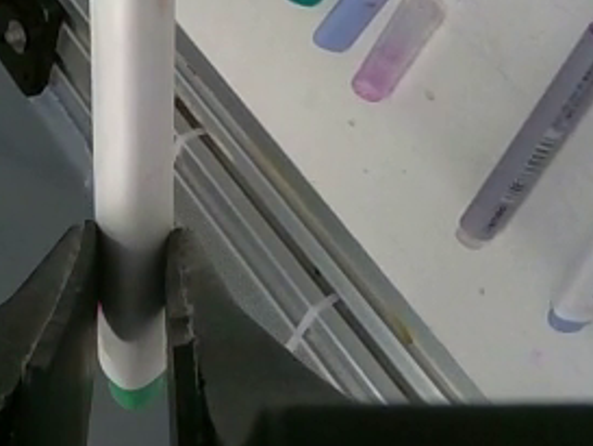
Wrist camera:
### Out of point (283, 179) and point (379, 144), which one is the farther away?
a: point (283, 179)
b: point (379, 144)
a

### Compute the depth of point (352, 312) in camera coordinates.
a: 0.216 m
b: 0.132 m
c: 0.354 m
c

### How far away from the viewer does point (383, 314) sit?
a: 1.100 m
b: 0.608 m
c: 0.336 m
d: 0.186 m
c

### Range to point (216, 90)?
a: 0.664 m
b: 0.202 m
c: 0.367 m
c

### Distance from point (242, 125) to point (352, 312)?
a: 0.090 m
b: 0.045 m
a

